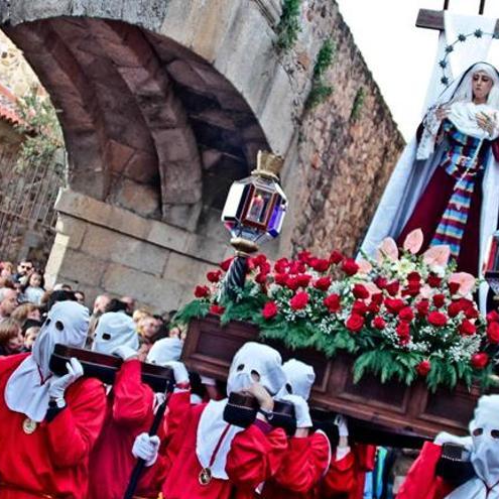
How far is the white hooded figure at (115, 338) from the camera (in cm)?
491.8
